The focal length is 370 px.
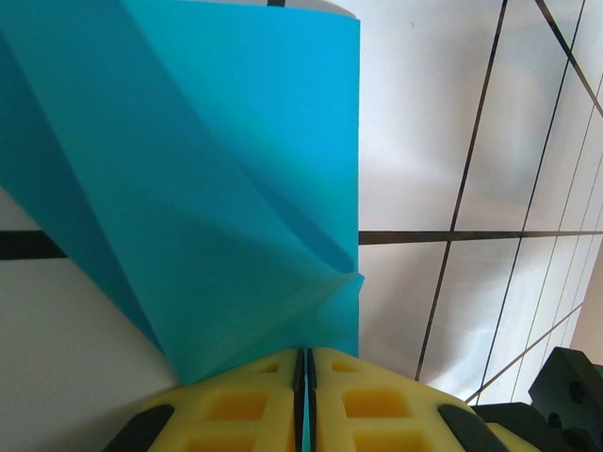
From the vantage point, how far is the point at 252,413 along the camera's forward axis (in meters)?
0.071

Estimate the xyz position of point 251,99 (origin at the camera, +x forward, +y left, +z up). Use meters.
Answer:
(0.066, 0.009, 0.023)

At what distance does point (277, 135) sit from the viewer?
2.81 inches

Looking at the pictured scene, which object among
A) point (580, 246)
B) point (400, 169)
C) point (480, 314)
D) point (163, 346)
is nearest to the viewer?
point (163, 346)

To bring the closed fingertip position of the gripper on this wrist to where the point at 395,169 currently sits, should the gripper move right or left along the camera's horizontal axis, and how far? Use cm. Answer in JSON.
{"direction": "right", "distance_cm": 2.6}

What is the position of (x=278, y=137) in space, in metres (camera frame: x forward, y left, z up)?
(0.072, 0.004, 0.018)

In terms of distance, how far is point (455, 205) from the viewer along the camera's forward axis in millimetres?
141

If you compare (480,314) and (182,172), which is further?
(480,314)

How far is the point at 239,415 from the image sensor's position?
0.071m

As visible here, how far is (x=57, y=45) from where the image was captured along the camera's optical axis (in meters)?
0.046

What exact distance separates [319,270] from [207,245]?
32mm

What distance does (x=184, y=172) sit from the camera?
6.1cm

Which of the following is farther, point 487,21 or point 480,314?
point 480,314

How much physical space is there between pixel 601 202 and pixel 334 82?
473mm

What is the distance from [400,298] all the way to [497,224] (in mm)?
86

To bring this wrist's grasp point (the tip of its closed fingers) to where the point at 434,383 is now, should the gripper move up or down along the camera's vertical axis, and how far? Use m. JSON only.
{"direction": "down", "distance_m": 0.038}

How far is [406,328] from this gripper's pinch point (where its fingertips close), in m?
0.057

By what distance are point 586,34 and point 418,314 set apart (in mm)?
201

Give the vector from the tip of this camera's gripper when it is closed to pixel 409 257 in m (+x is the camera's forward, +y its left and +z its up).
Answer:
(0.031, -0.035, 0.024)

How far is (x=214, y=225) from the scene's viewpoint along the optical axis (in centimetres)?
6.7

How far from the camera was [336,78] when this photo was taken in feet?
0.257

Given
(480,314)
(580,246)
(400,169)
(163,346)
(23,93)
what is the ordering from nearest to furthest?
(23,93) → (163,346) → (400,169) → (480,314) → (580,246)

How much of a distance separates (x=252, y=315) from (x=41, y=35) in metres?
0.057

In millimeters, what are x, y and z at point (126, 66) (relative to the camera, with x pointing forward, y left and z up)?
(51, 24, 22)

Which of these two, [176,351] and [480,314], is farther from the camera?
[480,314]

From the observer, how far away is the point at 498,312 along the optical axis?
0.219 meters
